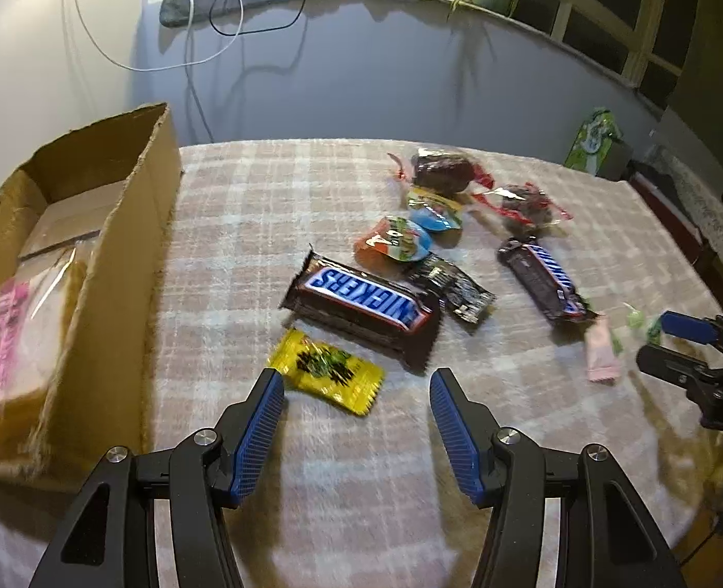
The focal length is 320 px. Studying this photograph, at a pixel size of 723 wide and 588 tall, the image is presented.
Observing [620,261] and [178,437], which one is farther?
[620,261]

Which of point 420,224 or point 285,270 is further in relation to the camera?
point 420,224

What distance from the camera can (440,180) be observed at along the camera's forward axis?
0.22m

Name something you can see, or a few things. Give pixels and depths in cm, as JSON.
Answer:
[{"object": "small yellow crinkle-edged candy packet", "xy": [326, 371], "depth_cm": 13.2}, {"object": "open brown cardboard box", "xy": [105, 239], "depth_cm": 8.9}, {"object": "pink-and-white plaid tablecloth", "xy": [260, 197], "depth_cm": 21.1}]

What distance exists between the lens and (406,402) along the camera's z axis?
13.3 cm

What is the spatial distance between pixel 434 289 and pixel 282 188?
133mm

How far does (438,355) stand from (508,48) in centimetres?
77.4

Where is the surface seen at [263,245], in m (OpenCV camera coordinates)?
(-0.059, -0.029, 0.183)

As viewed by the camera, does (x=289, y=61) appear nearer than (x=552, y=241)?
No

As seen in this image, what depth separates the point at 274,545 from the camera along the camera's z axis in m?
0.09

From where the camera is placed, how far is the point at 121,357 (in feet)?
0.32

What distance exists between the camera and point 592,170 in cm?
68.8

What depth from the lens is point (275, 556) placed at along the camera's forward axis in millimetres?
85

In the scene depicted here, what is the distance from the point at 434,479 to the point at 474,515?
0.03 metres

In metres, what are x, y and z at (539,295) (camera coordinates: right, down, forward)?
(0.111, 0.001, 0.177)

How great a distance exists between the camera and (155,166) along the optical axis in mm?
149

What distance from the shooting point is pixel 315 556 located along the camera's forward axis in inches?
3.44

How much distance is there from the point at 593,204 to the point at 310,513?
0.39 m
